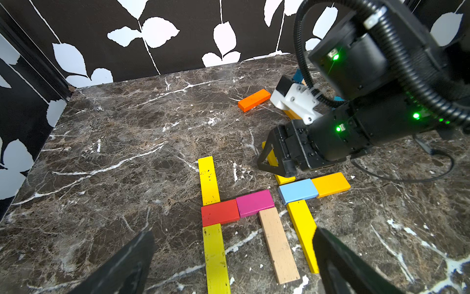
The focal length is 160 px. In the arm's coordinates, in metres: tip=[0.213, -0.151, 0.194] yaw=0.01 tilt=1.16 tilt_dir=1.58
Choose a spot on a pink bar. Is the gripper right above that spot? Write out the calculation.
Pink bar: at (253, 202)
Spot straight below the gripper: (232, 266)
Offset right in the picture ~ 0.037 m
Offset up in the picture ~ 0.080 m
Picture right, in the arm's axes = (cos(yaw), sin(yaw)) = (cos(0.01), sin(0.01)) = (1.000, 0.010)
Picture up, in the arm's axes = (-sin(yaw), cos(yaw)) = (-0.010, 1.000)
Move = offset right * picture right + offset up * picture up = 0.037 * (1.000, 0.010) + 0.080 * (-0.010, 1.000) = (0.036, 0.080) m
Target = tip + move = (0.213, -0.151) + (0.036, 0.080) = (0.249, -0.071) m
Distance to move = sqrt(0.036**2 + 0.080**2) = 0.088 m
Lined up (within 0.02 m)? 0.088 >= 0.02, so no
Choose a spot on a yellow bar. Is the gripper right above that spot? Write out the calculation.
Yellow bar: at (214, 251)
Spot straight below the gripper: (232, 266)
Offset right in the picture ~ -0.025 m
Offset up in the picture ~ 0.015 m
Picture right, in the arm's axes = (cos(yaw), sin(yaw)) = (cos(0.01), sin(0.01)) = (1.000, 0.010)
Picture up, in the arm's axes = (-sin(yaw), cos(yaw)) = (-0.010, 1.000)
Move = offset right * picture right + offset up * picture up = -0.025 * (1.000, 0.010) + 0.015 * (-0.010, 1.000) = (-0.025, 0.015) m
Target = tip + move = (0.213, -0.151) + (-0.025, 0.015) = (0.188, -0.136) m
Distance to move = sqrt((-0.025)**2 + 0.015**2) = 0.029 m
Lined up (within 0.02 m)? 0.029 >= 0.02, so no
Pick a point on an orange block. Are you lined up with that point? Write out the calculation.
Orange block: at (255, 99)
Spot straight below the gripper: (232, 266)
Offset right in the picture ~ 0.064 m
Offset up in the picture ~ 0.334 m
Picture right, in the arm's axes = (cos(yaw), sin(yaw)) = (cos(0.01), sin(0.01)) = (1.000, 0.010)
Picture up, in the arm's axes = (-sin(yaw), cos(yaw)) = (-0.010, 1.000)
Move = offset right * picture right + offset up * picture up = 0.064 * (1.000, 0.010) + 0.334 * (-0.010, 1.000) = (0.061, 0.335) m
Target = tip + move = (0.213, -0.151) + (0.061, 0.335) = (0.274, 0.184) m
Distance to move = sqrt(0.061**2 + 0.335**2) = 0.341 m
Lined up (within 0.02 m)? 0.341 >= 0.02, so no
